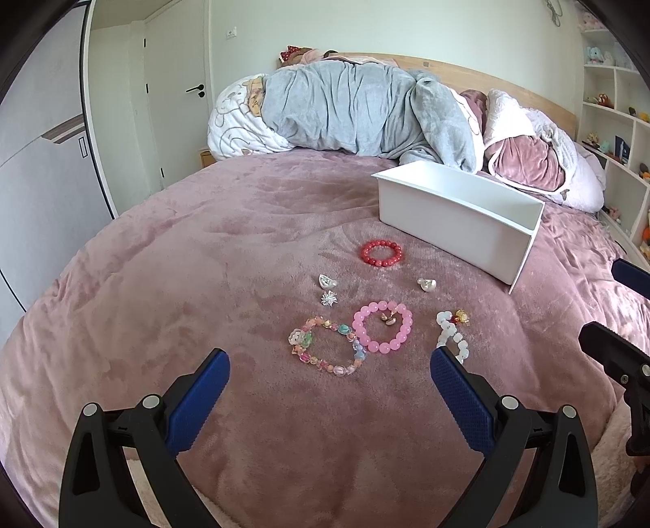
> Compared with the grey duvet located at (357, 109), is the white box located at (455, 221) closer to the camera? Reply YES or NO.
YES
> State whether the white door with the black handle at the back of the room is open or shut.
The white door with the black handle is shut.
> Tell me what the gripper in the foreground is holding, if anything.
The gripper isn't holding anything.
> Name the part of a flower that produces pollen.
The anther, which is part of the stamen, produces pollen.
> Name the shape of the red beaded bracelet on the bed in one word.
Circular
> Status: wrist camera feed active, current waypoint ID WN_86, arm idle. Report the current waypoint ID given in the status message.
The current waypoint ID is WN_86.
